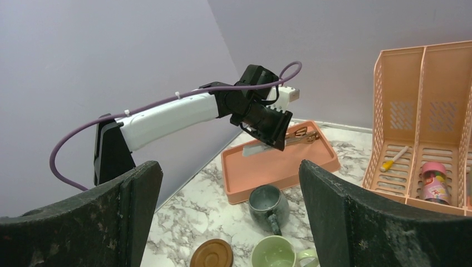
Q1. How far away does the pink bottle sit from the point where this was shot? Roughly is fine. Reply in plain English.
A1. In this image, the depth of the pink bottle is roughly 48 centimeters.

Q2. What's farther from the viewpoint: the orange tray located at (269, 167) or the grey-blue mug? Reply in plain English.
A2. Depth comparison of the orange tray located at (269, 167) and the grey-blue mug: the farther is the orange tray.

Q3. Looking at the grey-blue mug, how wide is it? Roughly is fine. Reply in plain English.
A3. Side to side, the width of the grey-blue mug is about 10 centimeters.

